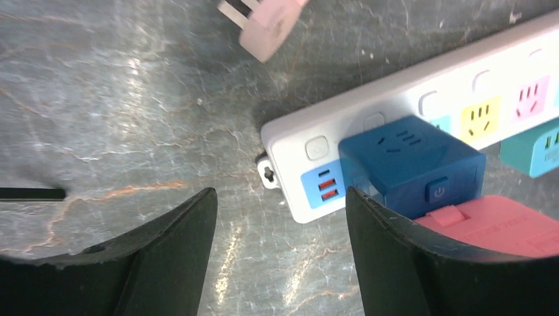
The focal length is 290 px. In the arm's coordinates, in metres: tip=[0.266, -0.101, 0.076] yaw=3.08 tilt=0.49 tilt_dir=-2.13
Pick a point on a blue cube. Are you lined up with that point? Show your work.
Blue cube: pixel (414, 167)
Spot straight below the gripper: (258, 144)
Gap right in the image: about 0.068 m
Gap up in the image: about 0.013 m, after correcting for the viewing angle (in raw pixels, the point is below the landing spot)
Image right, in the arm's axes = (cos(yaw), sin(yaw)) = (cos(3.08), sin(3.08)) = (-0.998, 0.062)
Image up, in the arm's axes = (-sin(yaw), cos(yaw)) = (-0.062, -0.998)
Move = gap right * image right + gap up * image up = 0.068 * (-0.998, 0.062) + 0.013 * (-0.062, -0.998) = (-0.069, -0.009) m
Goal = tip + move = (0.266, -0.101) + (-0.069, -0.009) = (0.197, -0.110) m
Length of the move = sqrt((-0.069)^2 + (-0.009)^2) = 0.070 m
Lined up (within 0.02 m)? 0.070 >= 0.02, so no
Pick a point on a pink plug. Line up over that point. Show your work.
Pink plug: pixel (492, 223)
Spot straight below the gripper: (258, 144)
Gap right in the image: about 0.088 m
Gap up in the image: about -0.003 m
Image right, in the arm's axes = (cos(yaw), sin(yaw)) = (cos(3.08), sin(3.08)) = (-0.998, 0.062)
Image up, in the arm's axes = (-sin(yaw), cos(yaw)) = (-0.062, -0.998)
Move = gap right * image right + gap up * image up = 0.088 * (-0.998, 0.062) + (-0.003) * (-0.062, -0.998) = (-0.088, 0.008) m
Goal = tip + move = (0.266, -0.101) + (-0.088, 0.008) = (0.178, -0.093) m
Length of the move = sqrt((-0.088)^2 + 0.008^2) = 0.088 m
Lined up before the move (within 0.02 m)? 0.088 >= 0.02, so no
